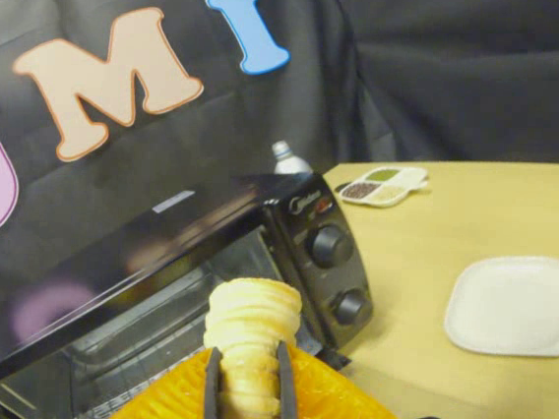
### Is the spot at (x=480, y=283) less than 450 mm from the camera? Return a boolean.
true

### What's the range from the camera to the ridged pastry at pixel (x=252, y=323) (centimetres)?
13.7 cm

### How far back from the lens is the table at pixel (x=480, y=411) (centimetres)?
16.1 cm

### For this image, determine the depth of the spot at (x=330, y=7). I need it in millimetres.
814 mm

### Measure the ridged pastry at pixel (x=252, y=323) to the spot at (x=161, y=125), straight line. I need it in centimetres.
59.1 cm

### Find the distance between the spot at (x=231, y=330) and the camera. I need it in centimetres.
13.3 cm

